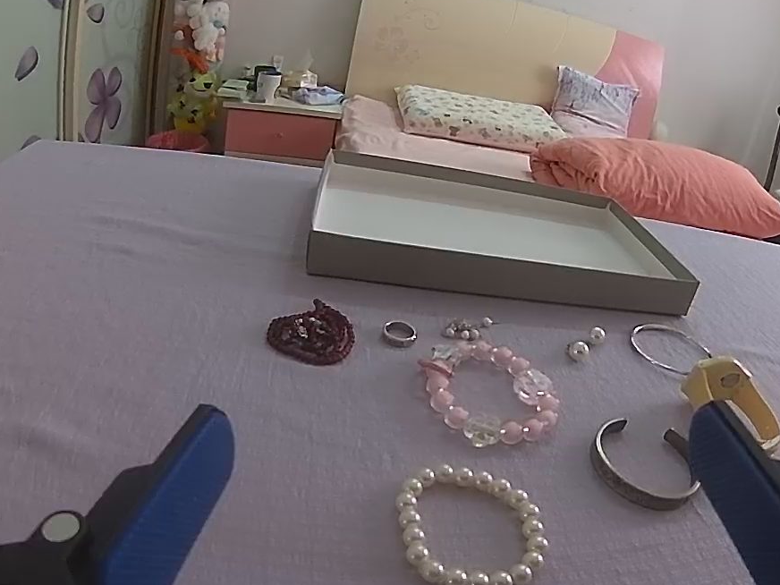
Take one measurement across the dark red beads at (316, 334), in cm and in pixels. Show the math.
Physical size ~ 4.8 cm
Edges: (280, 316), (350, 352)
Apparent size = sqrt((350 - 280)**2 + (352 - 316)**2) = 79 px
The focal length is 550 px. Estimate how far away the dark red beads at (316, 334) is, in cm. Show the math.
Depth = focal length * physical size / apparent size = 550 * 4.8 / 79 = 33.4 cm
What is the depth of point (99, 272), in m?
0.317
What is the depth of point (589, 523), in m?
0.235
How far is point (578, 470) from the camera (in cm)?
26.8
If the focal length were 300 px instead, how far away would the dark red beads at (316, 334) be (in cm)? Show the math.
Depth = focal length * physical size / apparent size = 300 * 4.8 / 79 = 18.2 cm
